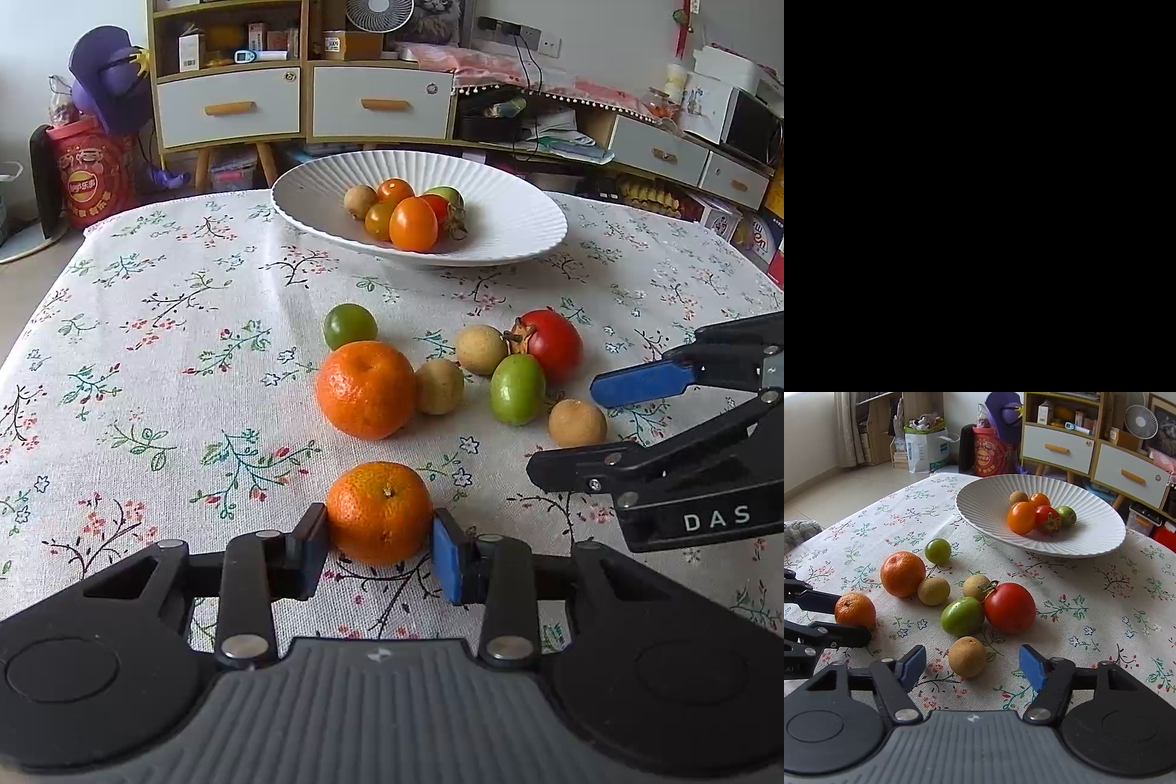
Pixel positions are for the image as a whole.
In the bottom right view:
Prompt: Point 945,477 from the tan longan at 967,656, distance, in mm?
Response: About 396 millimetres.

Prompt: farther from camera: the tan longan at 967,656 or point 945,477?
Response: Point 945,477.

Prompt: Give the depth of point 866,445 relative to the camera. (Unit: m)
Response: About 1.559 metres.

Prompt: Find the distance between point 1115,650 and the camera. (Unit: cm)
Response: About 15.8 centimetres.

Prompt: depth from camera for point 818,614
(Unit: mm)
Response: About 179 millimetres.

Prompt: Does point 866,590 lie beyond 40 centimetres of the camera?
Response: No.

